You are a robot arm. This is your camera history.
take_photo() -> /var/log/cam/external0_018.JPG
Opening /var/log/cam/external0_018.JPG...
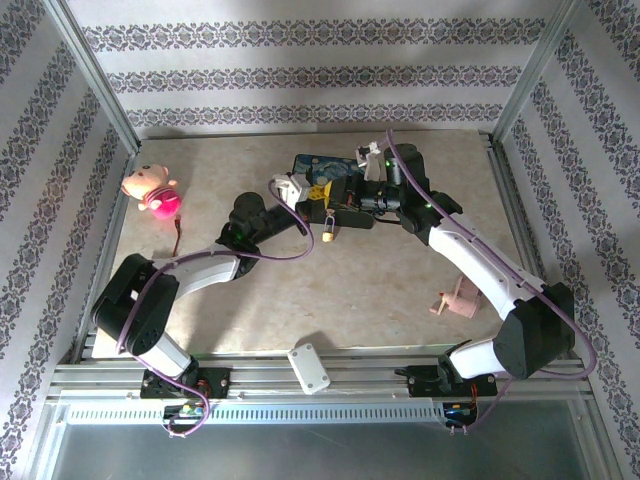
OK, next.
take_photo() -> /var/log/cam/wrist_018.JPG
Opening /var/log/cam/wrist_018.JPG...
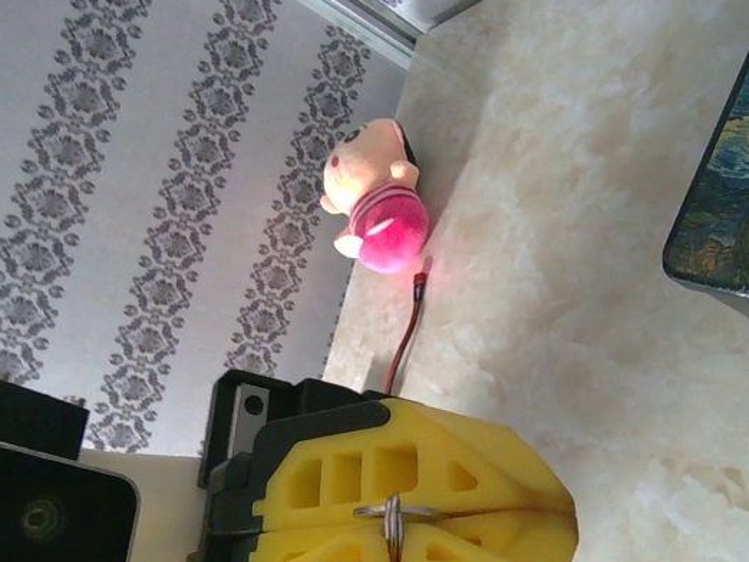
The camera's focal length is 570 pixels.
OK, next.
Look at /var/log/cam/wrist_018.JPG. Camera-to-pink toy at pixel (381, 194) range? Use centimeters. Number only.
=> 57.8
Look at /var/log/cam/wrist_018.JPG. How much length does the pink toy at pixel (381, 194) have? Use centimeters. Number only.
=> 16.2
